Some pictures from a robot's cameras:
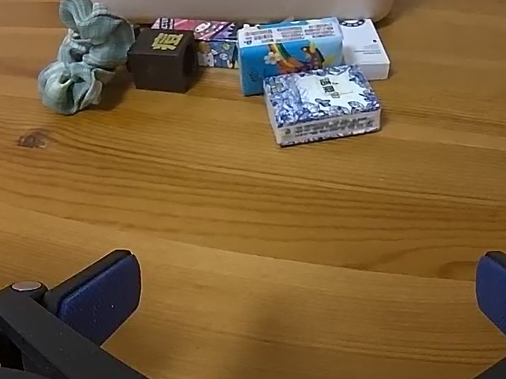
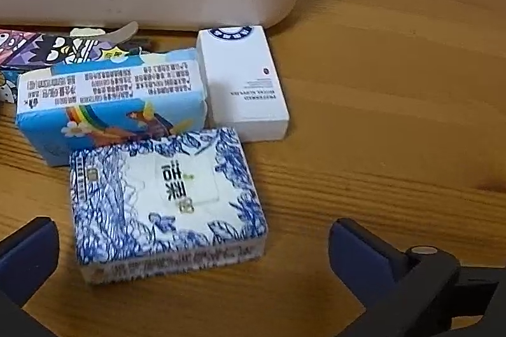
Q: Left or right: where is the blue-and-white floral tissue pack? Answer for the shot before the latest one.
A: right
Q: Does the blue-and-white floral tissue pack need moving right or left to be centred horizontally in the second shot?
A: right
